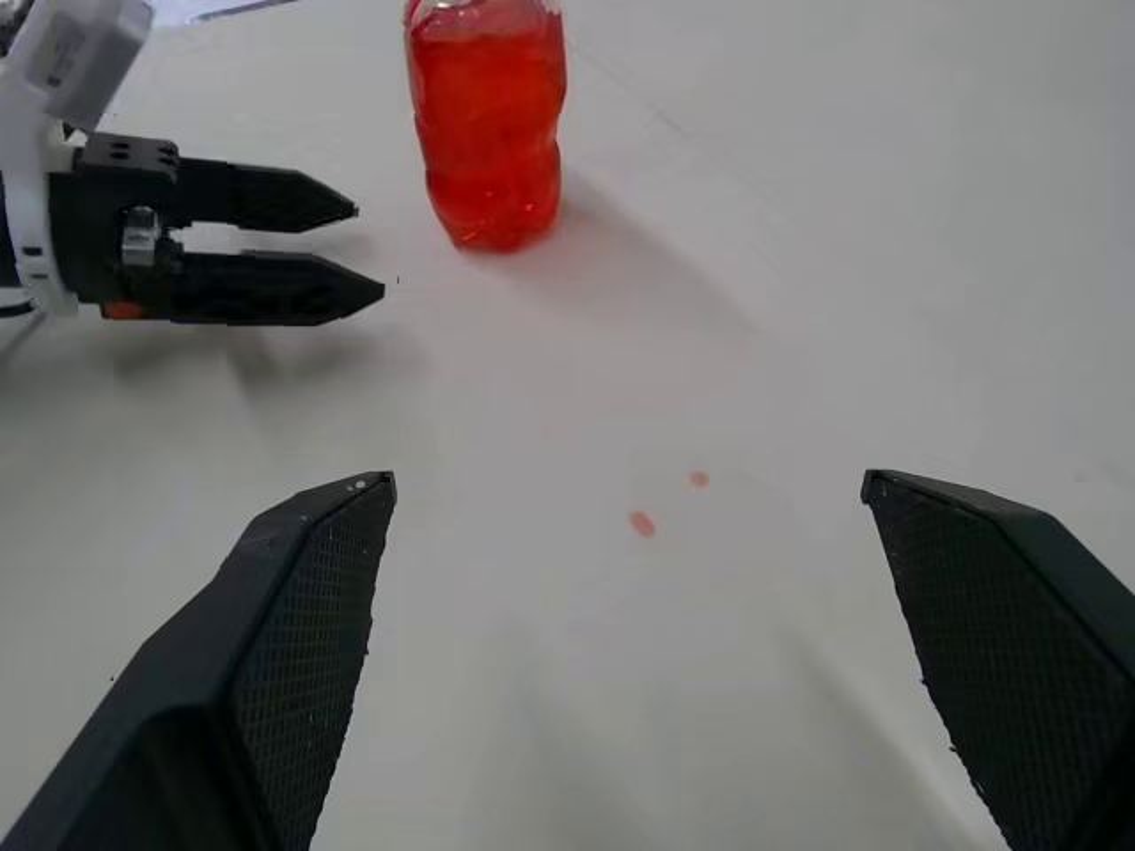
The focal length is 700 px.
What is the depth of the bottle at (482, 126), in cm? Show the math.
Physical span ~ 6.1 cm
Opposite edges: (415, 126), (557, 126)
Span in the image = 557 - 415 = 142 px
Distance = focal length * physical span / span in the image = 700 * 6.1 / 142 = 30.1 cm
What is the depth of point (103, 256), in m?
0.248
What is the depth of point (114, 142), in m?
0.260
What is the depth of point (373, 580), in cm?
9.4
